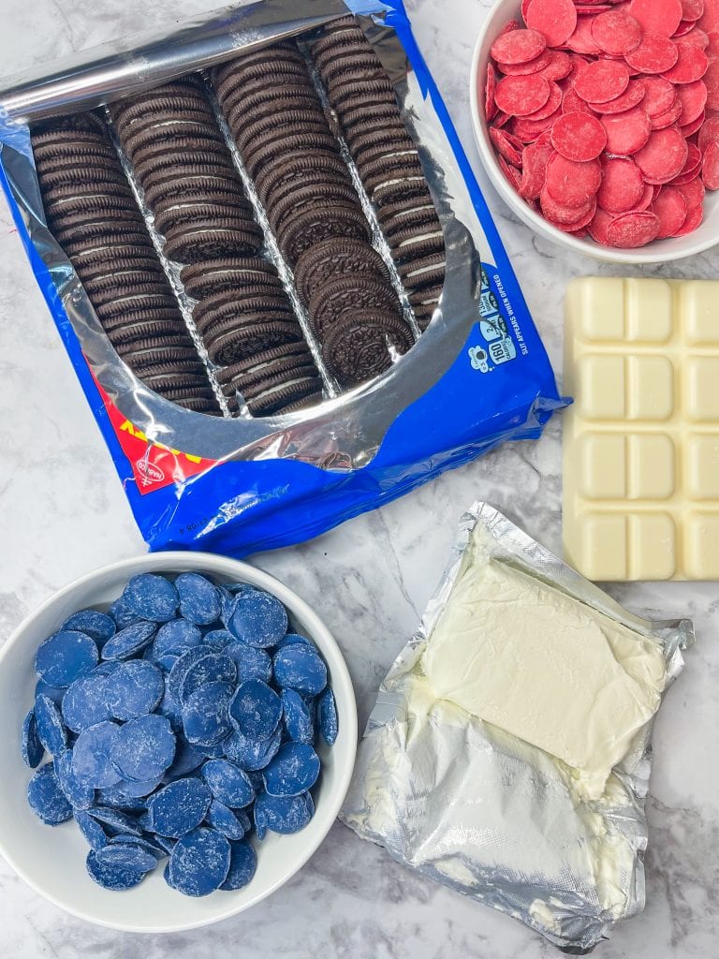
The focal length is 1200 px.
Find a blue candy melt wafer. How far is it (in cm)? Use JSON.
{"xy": [199, 863], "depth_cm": 52.3}
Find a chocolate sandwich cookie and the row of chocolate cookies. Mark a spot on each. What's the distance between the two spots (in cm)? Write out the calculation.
Chocolate sandwich cookie: at (230, 276), depth ~ 54.7 cm
Row of chocolate cookies: at (313, 211), depth ~ 54.2 cm
Offset across the image ~ 4.8 cm
Depth offset = 54.7 - 54.2 = 0.5 cm
Total distance = sqrt(offset across the image**2 + depth offset**2) = sqrt(4.8**2 + 0.5**2) = 4.8 cm
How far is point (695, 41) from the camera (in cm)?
55.4
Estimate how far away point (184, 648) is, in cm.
54.0
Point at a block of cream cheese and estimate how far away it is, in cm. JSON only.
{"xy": [544, 668], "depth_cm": 55.8}
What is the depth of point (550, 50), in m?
0.562
